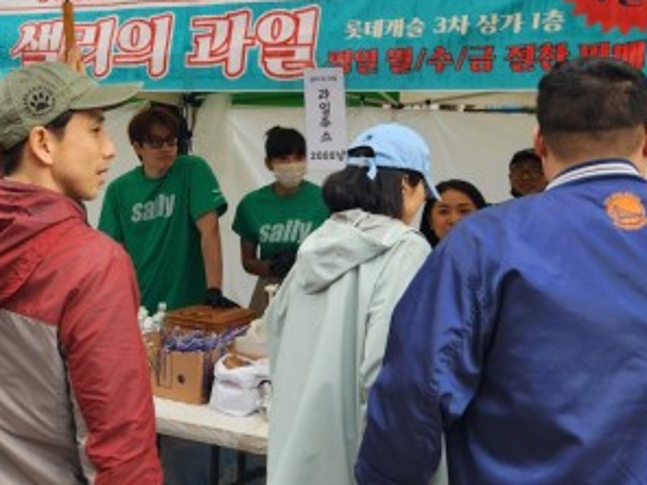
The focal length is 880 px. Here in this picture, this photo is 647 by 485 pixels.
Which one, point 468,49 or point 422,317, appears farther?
point 468,49

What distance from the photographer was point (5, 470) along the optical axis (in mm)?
1631

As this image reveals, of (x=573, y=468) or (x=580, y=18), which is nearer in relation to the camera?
(x=573, y=468)

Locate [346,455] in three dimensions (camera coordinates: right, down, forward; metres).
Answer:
(0.05, 0.51, 2.24)

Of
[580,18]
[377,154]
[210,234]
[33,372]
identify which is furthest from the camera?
[210,234]

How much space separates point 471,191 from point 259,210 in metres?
1.13

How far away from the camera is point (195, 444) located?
408 cm

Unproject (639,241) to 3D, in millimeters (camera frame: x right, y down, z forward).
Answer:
(553, -7, 1662)

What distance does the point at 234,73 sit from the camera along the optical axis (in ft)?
10.9

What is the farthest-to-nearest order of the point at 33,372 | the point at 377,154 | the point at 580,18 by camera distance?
the point at 580,18 → the point at 377,154 → the point at 33,372

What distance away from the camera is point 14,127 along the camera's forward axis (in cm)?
159

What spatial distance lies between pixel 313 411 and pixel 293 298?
297mm

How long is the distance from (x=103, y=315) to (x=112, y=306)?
0.08ft

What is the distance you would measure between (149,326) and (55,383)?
2.17m

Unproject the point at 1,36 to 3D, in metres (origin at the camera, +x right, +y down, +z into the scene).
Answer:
(-1.43, -0.91, 3.69)

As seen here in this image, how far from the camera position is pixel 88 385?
1523 mm

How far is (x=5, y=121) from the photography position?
1.60 m

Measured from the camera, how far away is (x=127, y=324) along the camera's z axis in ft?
5.19

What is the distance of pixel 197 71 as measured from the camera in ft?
11.0

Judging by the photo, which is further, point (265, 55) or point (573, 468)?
point (265, 55)

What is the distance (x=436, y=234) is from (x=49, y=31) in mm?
2323

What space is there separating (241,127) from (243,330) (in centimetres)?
367

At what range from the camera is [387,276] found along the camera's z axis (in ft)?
7.22
